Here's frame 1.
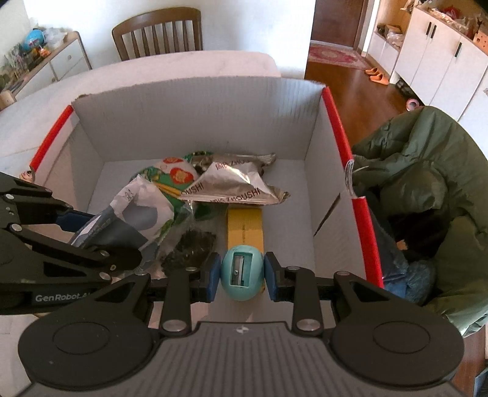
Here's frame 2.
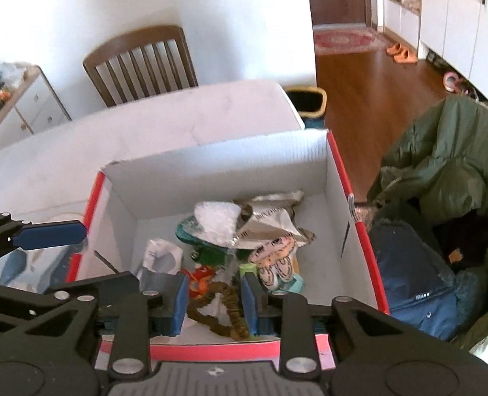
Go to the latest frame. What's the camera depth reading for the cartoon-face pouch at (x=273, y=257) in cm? 29 centimeters.
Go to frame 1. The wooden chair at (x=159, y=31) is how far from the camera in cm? 69 centimeters.
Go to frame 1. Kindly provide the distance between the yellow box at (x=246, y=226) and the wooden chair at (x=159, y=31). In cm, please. 102 centimeters.
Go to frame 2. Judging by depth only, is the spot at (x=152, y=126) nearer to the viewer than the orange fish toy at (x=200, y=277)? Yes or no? No.
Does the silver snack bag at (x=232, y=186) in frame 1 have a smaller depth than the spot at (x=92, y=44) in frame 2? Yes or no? Yes.
